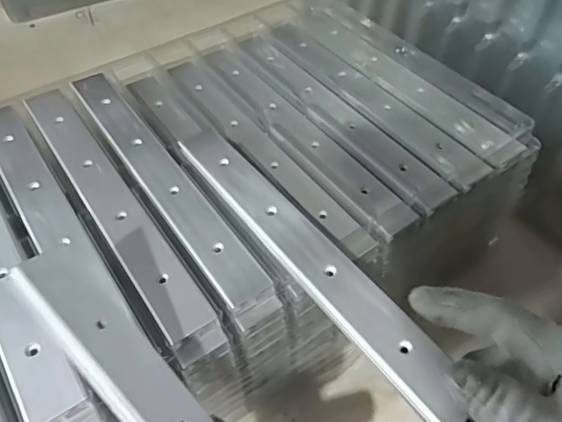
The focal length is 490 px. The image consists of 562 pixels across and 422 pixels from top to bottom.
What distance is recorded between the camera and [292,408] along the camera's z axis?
0.38m

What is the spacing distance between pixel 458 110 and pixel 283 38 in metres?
0.18

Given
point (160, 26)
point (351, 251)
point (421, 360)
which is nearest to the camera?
point (421, 360)

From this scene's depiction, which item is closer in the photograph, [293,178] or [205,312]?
[205,312]

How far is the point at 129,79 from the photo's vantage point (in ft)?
1.41

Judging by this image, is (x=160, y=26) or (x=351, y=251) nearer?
(x=351, y=251)

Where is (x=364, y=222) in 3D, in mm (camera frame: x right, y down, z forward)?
(57, 8, 338)

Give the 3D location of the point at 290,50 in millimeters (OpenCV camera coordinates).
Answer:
(9, -153, 470)

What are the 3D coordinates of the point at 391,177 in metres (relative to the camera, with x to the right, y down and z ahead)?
(0.082, -0.024, 0.363)

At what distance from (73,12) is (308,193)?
541mm

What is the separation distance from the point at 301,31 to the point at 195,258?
0.925 feet

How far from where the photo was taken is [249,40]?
0.48 metres

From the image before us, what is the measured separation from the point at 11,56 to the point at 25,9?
93 millimetres

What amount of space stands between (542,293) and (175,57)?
386mm

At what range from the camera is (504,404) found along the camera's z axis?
21.6 centimetres

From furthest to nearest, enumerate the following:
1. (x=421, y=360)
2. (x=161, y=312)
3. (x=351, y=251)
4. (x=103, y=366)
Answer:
(x=351, y=251) → (x=161, y=312) → (x=421, y=360) → (x=103, y=366)

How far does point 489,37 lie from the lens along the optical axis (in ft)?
1.45

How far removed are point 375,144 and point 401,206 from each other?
6.6cm

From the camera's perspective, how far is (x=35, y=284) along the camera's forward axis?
0.706 ft

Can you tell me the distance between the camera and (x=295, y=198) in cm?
35.4

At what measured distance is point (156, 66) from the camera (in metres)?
0.44

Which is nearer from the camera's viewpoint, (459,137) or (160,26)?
(459,137)

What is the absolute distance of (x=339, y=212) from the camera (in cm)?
34.6
